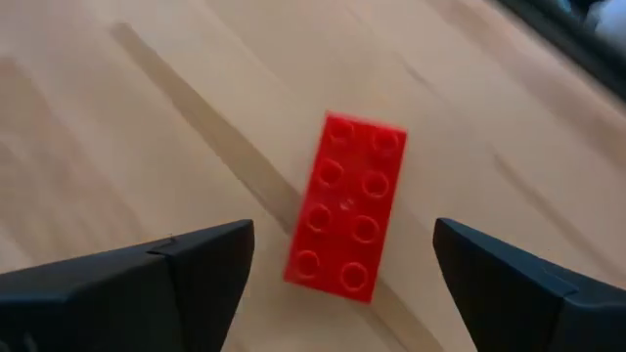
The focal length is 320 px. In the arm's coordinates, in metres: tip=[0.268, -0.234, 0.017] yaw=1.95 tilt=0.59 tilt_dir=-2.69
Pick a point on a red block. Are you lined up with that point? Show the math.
Red block: pixel (337, 242)
Spot straight below the gripper: (345, 234)
Error right in the picture ≈ -0.003 m
Error up in the picture ≈ -0.003 m
Picture right, in the arm's axes = (cos(yaw), sin(yaw)) = (cos(1.95), sin(1.95)) = (-0.370, 0.929)
Picture up, in the arm's axes = (-sin(yaw), cos(yaw)) = (-0.929, -0.370)
Move = error right × picture right + error up × picture up = -0.003 × (-0.370, 0.929) + (-0.003) × (-0.929, -0.370) = (0.004, -0.002) m
New position = tip + move = (0.268, -0.234) + (0.004, -0.002) = (0.272, -0.236) m
Distance to move = √(0.004² + (-0.002)²) = 0.004 m
Lined up (within 0.02 m)? 0.004 < 0.02, so yes
